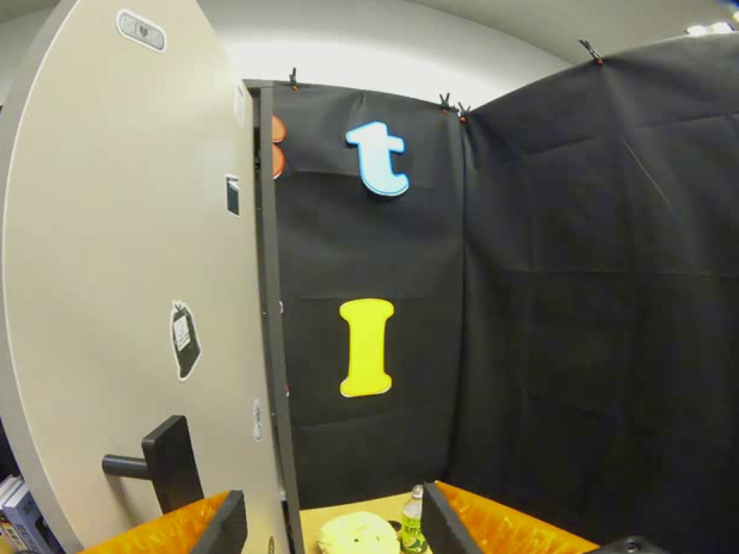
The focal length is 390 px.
The estimated distance from the yellow slipper-like shoe at x=358, y=545 to the point at x=531, y=177 is 108.0 cm.
The depth at the yellow slipper-like shoe at x=358, y=545 is 54.7 cm.
The distance from the camera to the point at x=429, y=324 is 115.0 cm.
The distance between the lens and the point at x=364, y=238 is 108.4 cm.
For the point at x=577, y=299 versus the point at x=460, y=71, the deeper object is the point at x=460, y=71.
